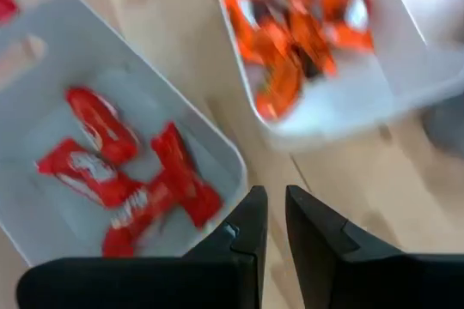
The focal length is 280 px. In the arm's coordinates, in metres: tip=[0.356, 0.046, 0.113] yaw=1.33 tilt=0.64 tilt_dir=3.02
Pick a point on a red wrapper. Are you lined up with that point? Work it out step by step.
Red wrapper: at (72, 164)
Where the gripper would land if lowered vertically: (283, 217)
Gap right in the image ≈ -0.164 m
Gap up in the image ≈ 0.039 m
Image right, in the arm's axes = (cos(yaw), sin(yaw)) = (cos(1.33), sin(1.33)) = (0.238, 0.971)
Image up, in the arm's axes = (-sin(yaw), cos(yaw)) = (-0.971, 0.238)
Move = gap right × image right + gap up × image up = -0.164 × (0.238, 0.971) + 0.039 × (-0.971, 0.238) = (-0.077, -0.150) m
Target = tip + move = (0.356, 0.046) + (-0.077, -0.150) = (0.279, -0.104) m
Length of the move = √((-0.077)² + (-0.150)²) = 0.169 m
Lined up (within 0.02 m)? 0.169 ≥ 0.02, so no
